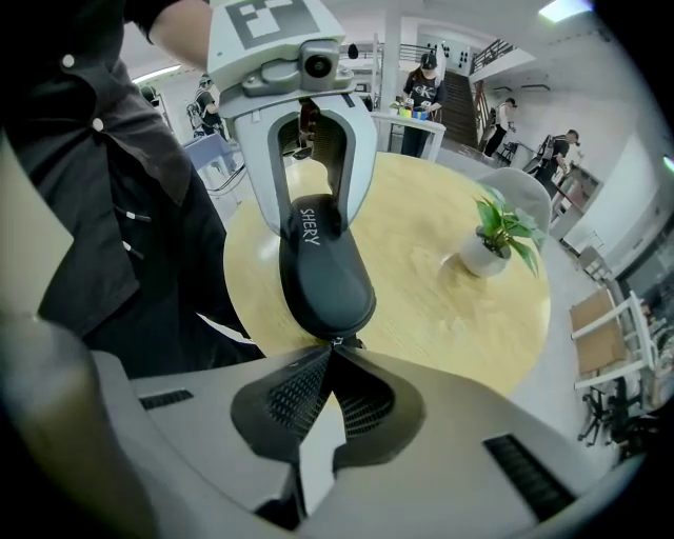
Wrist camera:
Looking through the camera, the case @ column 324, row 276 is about 11 cm away.
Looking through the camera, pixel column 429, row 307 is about 15 cm away.
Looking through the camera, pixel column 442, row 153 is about 224 cm away.
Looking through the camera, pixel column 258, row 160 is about 9 cm away.
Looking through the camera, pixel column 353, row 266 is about 11 cm away.
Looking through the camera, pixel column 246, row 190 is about 190 cm away.
